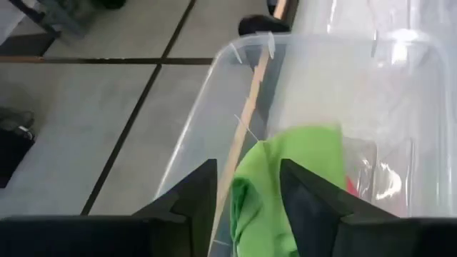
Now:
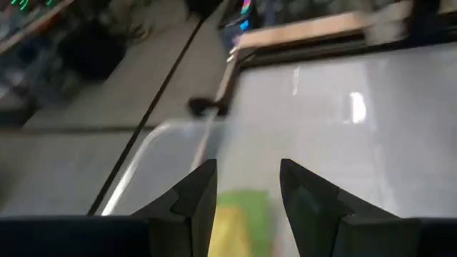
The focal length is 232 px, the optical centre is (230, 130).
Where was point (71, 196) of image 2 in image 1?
[100, 125]
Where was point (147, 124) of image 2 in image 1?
[170, 56]
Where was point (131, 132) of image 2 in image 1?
[154, 64]
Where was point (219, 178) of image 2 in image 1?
[279, 111]
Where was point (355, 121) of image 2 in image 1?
out of view
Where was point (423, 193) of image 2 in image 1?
out of view
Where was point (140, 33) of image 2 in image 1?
out of view
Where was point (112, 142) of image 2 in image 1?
[135, 74]
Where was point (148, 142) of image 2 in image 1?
[220, 59]
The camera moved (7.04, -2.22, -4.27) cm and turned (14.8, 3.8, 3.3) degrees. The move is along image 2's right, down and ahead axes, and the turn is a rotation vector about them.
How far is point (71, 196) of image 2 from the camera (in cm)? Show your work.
Same point in image 1: (100, 125)
Lens distortion: small
Corrected for the turn = (100, 125) rotated by (-14.8, -3.8, -3.3) degrees = (76, 196)
Shift in x = 76 - 71 = 5 px, too small to triangulate
Depth by eye ≈ 180.4 cm
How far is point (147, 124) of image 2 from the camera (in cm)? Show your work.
Same point in image 1: (170, 56)
Lens distortion: small
Corrected for the turn = (170, 56) rotated by (-14.8, -3.8, -3.3) degrees = (154, 121)
Shift in x = 154 - 147 = 7 px, too small to triangulate
Depth by eye ≈ 204.8 cm
